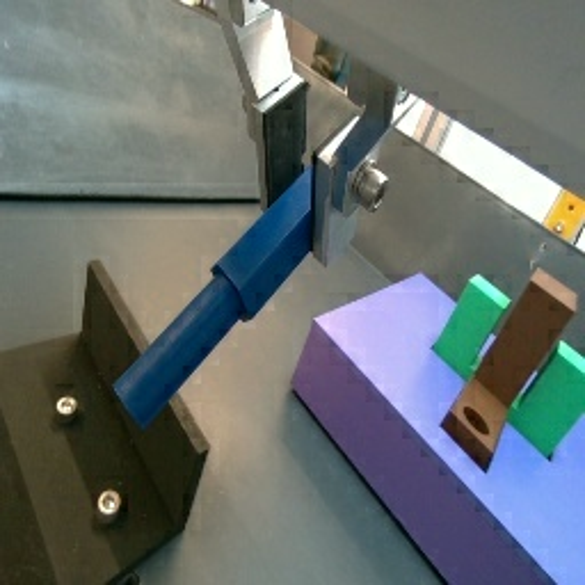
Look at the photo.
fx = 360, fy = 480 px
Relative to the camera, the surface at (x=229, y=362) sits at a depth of 0.282 m.
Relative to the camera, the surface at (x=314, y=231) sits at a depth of 0.134 m.
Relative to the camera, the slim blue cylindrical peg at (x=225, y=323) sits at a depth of 0.123 m.
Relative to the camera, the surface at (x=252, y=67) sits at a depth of 0.122 m.
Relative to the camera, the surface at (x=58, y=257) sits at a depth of 0.282 m.
